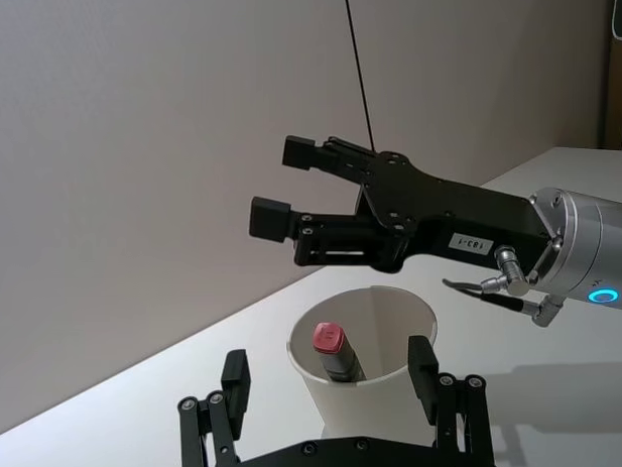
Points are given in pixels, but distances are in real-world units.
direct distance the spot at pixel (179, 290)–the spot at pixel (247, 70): 9.7 in
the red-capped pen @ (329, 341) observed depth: 6.8 in
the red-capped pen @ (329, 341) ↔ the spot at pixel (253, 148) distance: 12.2 in
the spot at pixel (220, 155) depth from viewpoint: 16.6 in
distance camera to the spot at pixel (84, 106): 13.6 in
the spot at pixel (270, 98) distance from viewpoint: 17.1 in
